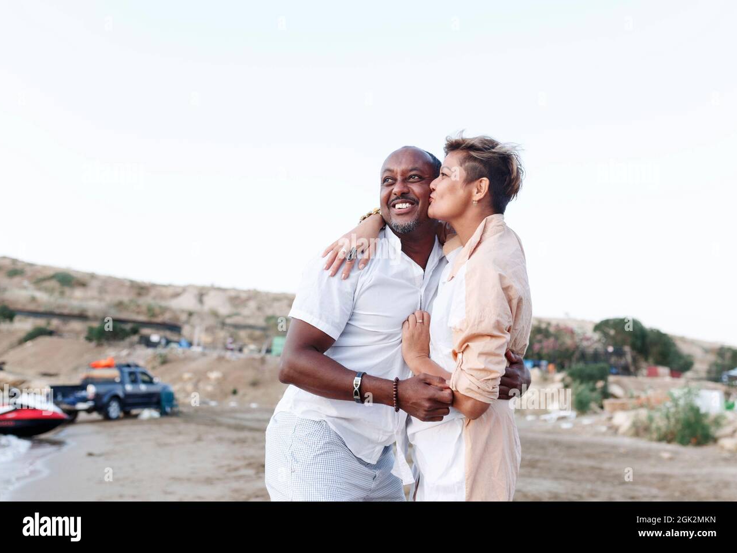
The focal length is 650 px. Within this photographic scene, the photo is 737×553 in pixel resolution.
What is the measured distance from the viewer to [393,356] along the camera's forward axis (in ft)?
9.73

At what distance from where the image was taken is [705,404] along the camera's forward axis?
17612 millimetres

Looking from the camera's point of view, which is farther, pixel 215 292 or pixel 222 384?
pixel 215 292

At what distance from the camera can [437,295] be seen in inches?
113

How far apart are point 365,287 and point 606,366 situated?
23.3 metres

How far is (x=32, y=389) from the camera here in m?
19.8

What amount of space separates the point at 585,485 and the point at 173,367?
19.5m

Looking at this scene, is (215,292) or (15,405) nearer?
(15,405)

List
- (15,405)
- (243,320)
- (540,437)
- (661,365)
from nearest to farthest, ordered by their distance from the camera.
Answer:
(15,405) → (540,437) → (661,365) → (243,320)

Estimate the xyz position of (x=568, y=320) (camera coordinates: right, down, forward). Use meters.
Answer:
(19.05, 4.15, 61.60)

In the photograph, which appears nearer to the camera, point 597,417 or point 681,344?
point 597,417

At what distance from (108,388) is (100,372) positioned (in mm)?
525

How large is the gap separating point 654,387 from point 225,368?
54.7 ft

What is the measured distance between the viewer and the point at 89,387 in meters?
15.9

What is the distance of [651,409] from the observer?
17.9 m

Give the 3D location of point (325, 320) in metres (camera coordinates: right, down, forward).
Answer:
(-0.19, 0.19, 2.84)

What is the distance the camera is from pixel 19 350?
29226 mm

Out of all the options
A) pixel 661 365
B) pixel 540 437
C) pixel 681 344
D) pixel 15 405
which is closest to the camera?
pixel 15 405

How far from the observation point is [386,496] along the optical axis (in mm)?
2994

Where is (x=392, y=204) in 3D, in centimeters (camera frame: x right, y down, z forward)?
(12, -36, 327)

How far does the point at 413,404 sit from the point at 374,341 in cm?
45

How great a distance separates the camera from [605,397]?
889 inches

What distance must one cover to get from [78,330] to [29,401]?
23.1m
